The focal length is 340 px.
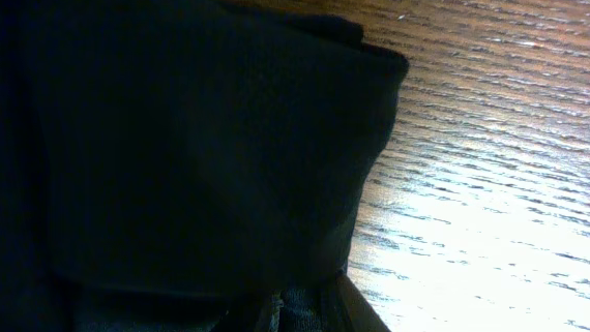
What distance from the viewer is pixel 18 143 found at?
8.6cm

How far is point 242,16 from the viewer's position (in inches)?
2.82

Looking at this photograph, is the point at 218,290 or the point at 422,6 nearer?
the point at 422,6

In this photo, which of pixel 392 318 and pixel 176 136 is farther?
pixel 392 318

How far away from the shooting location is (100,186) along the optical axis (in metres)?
0.087

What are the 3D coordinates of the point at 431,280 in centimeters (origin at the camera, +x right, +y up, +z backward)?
(3.9, -3.3, -9.5)

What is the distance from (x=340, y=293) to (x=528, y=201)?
0.169 feet

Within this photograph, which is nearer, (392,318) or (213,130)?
(213,130)

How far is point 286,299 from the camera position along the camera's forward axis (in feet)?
0.292

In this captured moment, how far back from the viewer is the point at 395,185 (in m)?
0.086

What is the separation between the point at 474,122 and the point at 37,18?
10.2 centimetres

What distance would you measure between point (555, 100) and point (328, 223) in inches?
2.27

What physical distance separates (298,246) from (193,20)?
0.195 feet

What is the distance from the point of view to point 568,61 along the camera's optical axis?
0.068m

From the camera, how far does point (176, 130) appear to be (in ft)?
0.264

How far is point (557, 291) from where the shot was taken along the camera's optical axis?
0.294ft

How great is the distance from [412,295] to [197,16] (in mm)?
93

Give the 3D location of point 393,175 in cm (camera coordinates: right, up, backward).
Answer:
(2.5, -0.2, -8.5)

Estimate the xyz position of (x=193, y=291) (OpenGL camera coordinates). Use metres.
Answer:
(-0.029, -0.035, -0.096)

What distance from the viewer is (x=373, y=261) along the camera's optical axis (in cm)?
9.6

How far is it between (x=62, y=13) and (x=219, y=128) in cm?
4.3
